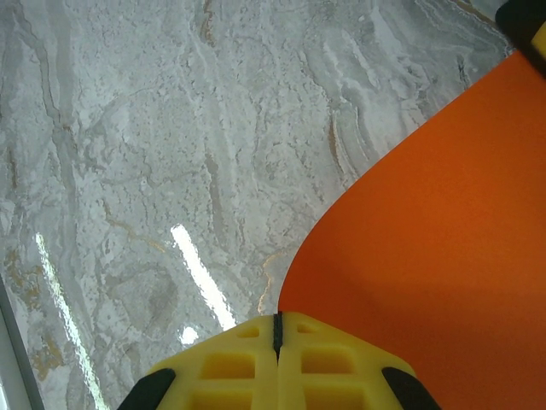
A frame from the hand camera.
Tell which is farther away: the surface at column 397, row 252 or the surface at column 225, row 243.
The surface at column 225, row 243
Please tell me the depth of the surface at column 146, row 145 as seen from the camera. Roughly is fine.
7 inches
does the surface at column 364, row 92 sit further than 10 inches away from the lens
Nope
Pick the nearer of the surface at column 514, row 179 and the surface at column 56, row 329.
The surface at column 514, row 179
